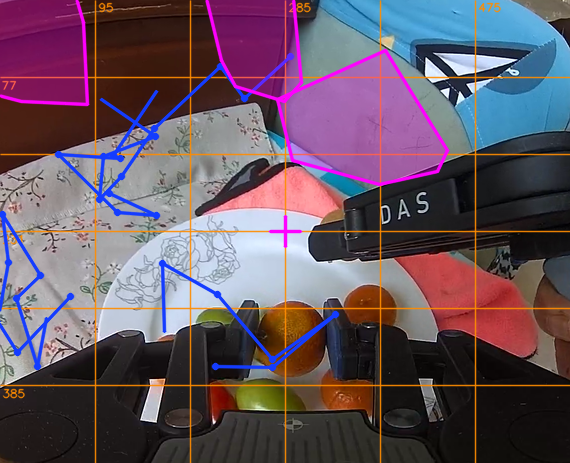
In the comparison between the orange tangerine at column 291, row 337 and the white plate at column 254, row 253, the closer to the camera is the orange tangerine.
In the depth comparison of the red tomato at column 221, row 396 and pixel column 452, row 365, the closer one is pixel column 452, row 365.
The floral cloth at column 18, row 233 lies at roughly 24.7 centimetres from the camera.
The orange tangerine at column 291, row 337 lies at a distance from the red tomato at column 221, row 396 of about 6.7 centimetres.
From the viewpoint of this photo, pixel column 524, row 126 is 25.7 centimetres away.
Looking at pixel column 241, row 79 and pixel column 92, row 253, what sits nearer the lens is pixel column 92, row 253.
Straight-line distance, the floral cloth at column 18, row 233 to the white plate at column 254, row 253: 19.5 centimetres.
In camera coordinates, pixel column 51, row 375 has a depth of 7.1 centimetres.
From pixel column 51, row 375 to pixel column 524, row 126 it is 33.7 centimetres.
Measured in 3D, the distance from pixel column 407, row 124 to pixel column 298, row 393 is 27.1 centimetres.
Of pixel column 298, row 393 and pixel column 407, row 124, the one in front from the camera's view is pixel column 298, row 393.
